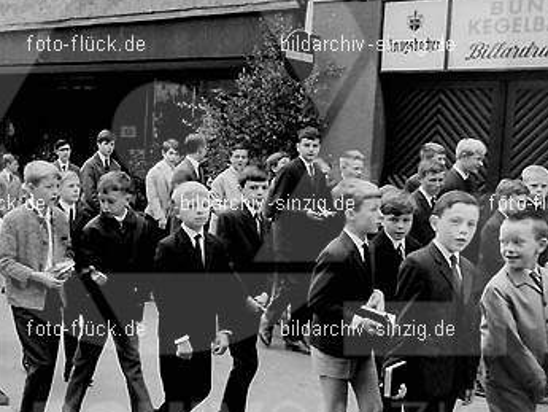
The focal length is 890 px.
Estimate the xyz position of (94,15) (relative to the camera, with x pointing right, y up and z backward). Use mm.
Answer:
(-3114, 3322, -15268)

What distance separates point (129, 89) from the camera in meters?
15.8

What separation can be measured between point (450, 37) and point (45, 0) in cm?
827

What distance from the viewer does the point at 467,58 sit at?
37.1 feet

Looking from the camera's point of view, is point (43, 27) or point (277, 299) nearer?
point (277, 299)

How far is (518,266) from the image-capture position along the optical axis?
4.80 metres

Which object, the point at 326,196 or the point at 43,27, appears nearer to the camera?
the point at 326,196

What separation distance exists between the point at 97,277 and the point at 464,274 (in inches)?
89.1

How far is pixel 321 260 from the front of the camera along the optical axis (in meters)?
5.14

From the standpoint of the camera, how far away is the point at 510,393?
481 centimetres

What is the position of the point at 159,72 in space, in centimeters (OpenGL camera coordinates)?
(-195, 228, -1511)

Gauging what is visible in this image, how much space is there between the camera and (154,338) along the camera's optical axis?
9.21 meters

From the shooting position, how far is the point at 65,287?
587 cm

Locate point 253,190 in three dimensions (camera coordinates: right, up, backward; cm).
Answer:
(-16, 12, -675)

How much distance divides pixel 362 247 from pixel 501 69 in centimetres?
653

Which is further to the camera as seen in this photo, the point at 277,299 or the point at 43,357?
the point at 277,299

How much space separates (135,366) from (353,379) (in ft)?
5.16

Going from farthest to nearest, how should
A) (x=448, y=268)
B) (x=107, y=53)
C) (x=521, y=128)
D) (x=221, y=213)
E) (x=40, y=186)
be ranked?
(x=107, y=53) → (x=521, y=128) → (x=221, y=213) → (x=40, y=186) → (x=448, y=268)

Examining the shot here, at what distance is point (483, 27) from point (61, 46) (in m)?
8.04

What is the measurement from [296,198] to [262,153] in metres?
2.85

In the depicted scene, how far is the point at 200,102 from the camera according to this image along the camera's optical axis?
14.3m

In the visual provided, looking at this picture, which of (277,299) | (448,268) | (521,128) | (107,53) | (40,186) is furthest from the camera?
(107,53)

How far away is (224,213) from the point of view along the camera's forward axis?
22.5ft
